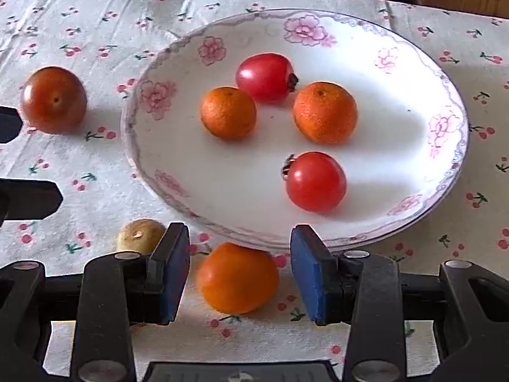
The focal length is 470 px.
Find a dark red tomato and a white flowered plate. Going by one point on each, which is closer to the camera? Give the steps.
Dark red tomato: at (53, 98), depth: about 25.0 cm
White flowered plate: at (391, 219), depth: about 19.4 cm
Compare the depths: 19.4 < 25.0
Closer to the camera: white flowered plate
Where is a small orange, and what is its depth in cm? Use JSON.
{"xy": [236, 277], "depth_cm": 17.9}
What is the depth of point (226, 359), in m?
0.176
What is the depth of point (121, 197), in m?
0.239
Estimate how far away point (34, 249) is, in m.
0.213
